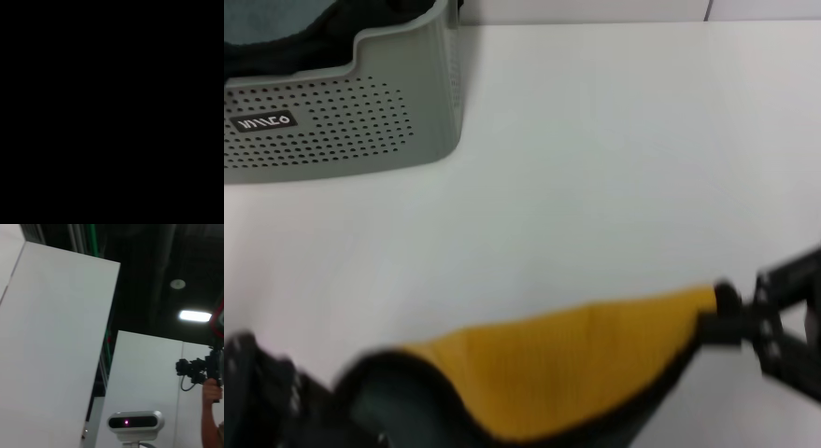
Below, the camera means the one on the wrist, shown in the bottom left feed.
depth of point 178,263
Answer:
343.2 centimetres.
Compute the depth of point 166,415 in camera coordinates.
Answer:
148.9 centimetres.
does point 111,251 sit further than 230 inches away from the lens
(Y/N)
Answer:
N.
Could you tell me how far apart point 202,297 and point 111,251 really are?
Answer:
144.8 centimetres.
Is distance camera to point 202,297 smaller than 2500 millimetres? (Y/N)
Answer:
N.
